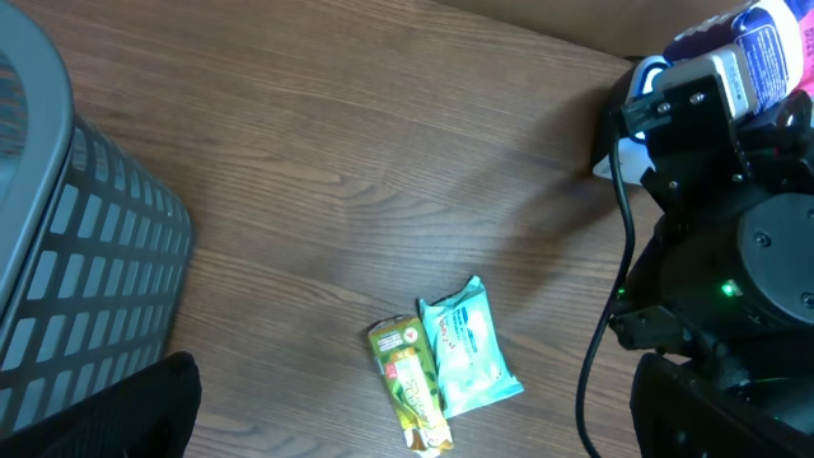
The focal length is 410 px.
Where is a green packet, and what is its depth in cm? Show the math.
Position in the image: (397, 336)
Endpoints: (390, 395), (437, 379)
Size in pixels = √((437 − 390)² + (395 − 379)²) = 50 px
Physical size ≈ 5.0 cm
Distance from the camera = focal length × physical size / size in pixels = 410 × 5.0 / 50 = 41.0 cm
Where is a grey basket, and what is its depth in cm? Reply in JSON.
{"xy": [94, 222], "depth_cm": 24.9}
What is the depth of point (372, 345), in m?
0.42
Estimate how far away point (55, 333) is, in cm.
23.4
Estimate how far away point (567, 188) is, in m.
0.50
